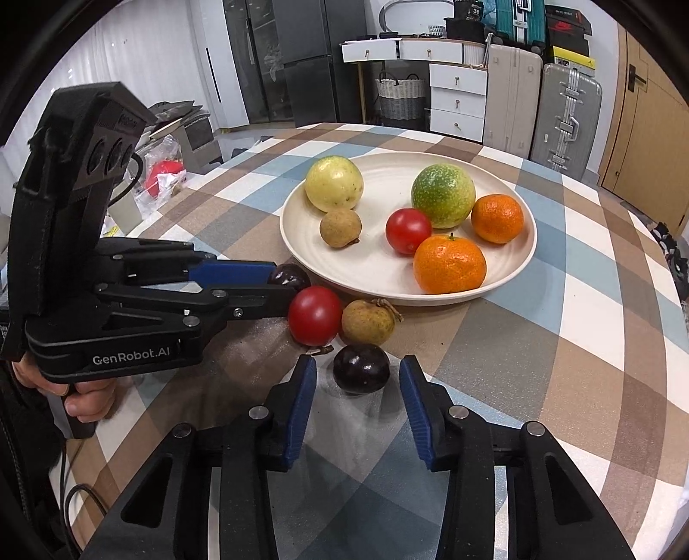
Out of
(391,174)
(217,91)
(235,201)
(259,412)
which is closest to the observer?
(259,412)

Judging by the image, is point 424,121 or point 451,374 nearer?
point 451,374

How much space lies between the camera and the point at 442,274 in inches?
5.13

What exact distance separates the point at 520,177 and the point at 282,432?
35.5 cm

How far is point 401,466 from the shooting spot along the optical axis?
0.10m

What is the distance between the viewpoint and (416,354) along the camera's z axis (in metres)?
0.14

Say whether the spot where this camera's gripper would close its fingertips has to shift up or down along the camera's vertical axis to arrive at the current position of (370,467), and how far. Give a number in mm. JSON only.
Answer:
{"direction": "down", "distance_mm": 41}

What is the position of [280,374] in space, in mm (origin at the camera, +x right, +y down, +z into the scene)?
(-42, 42, 137)

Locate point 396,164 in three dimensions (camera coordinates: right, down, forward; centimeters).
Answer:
(4.1, -13.9, 24.8)

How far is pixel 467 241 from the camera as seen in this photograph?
134 millimetres

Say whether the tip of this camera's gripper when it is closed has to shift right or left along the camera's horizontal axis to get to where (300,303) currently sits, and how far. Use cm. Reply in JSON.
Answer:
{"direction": "left", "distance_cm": 3.0}

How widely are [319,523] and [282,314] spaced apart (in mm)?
114

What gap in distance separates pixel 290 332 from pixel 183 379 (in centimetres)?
8.0

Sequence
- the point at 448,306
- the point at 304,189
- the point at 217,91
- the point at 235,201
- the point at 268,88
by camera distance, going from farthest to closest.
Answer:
1. the point at 217,91
2. the point at 268,88
3. the point at 235,201
4. the point at 304,189
5. the point at 448,306

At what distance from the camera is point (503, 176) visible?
260 millimetres

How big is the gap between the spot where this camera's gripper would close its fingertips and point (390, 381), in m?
0.02

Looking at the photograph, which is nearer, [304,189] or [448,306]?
[448,306]

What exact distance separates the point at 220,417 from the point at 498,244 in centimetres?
21.9

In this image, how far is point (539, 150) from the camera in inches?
40.67

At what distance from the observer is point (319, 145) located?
359 millimetres

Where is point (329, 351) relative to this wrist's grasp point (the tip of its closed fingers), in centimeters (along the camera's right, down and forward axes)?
(-1.6, -0.7, 1.4)

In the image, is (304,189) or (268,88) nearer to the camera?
(304,189)

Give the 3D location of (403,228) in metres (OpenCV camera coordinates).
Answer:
(0.029, -0.044, 0.161)

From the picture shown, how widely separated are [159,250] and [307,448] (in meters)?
0.14

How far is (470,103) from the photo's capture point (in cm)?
110.4

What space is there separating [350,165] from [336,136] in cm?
25.4

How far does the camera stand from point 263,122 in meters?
2.20
